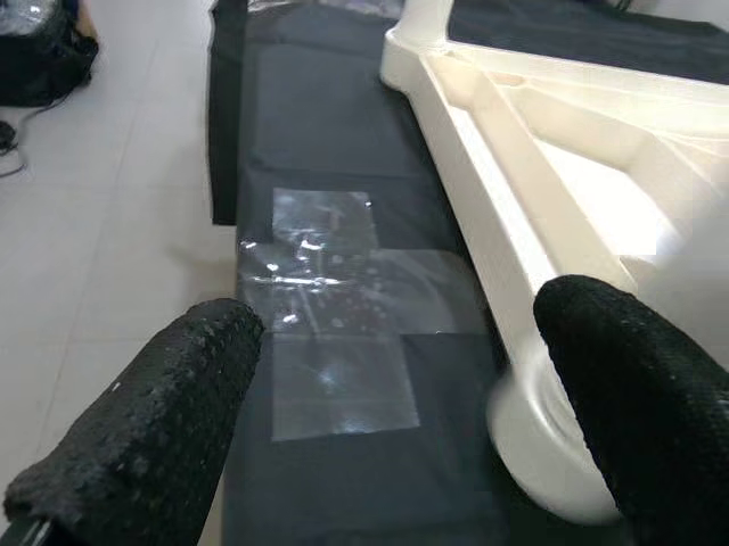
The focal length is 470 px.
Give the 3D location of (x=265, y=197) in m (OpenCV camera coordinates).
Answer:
(-0.066, -0.049, 0.310)

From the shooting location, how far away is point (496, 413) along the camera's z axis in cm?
21.7

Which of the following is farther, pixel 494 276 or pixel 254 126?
pixel 254 126

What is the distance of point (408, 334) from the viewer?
250mm

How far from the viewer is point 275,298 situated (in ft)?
0.832

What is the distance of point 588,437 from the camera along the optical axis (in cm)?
8.4

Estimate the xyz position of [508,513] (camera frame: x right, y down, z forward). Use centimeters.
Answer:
(6.1, 10.4, 19.6)

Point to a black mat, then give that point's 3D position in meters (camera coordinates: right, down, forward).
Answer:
[330,148], at (-0.026, -0.095, 0.361)

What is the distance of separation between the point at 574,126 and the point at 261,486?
0.376m

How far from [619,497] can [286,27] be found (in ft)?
1.752

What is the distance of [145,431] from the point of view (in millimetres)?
59

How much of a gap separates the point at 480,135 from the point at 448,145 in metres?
0.055

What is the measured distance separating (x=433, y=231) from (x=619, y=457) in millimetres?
243

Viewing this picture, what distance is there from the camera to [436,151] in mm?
354

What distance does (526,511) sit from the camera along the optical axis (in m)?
0.198

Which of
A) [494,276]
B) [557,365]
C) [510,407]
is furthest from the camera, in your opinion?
[494,276]

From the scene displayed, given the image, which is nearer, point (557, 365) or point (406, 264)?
point (557, 365)

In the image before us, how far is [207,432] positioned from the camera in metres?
0.073
